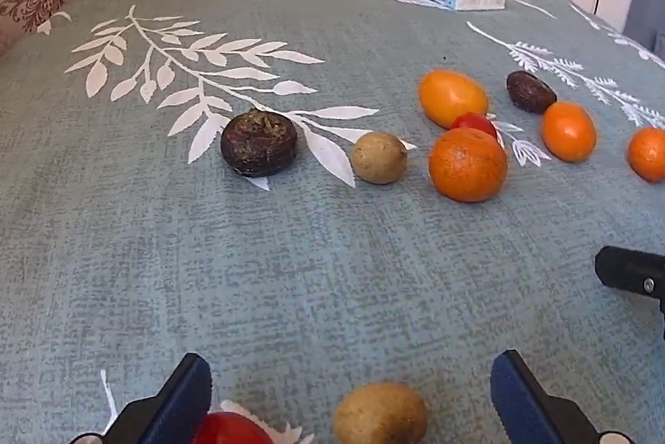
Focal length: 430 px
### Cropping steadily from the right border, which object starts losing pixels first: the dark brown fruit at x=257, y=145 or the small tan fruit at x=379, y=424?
The small tan fruit.

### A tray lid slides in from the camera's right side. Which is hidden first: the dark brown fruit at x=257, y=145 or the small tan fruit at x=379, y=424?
The small tan fruit.

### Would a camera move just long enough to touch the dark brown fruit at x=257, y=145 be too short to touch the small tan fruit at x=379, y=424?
No.

